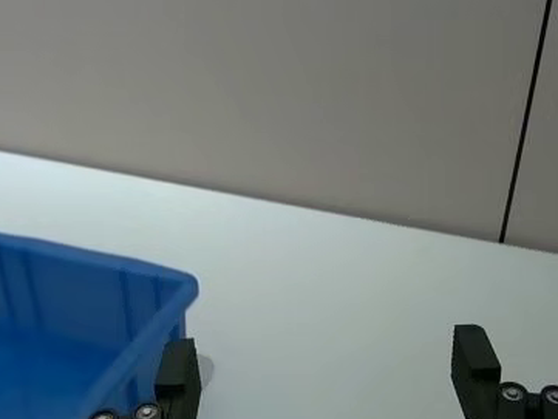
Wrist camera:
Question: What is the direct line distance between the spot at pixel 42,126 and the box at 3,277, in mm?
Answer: 310

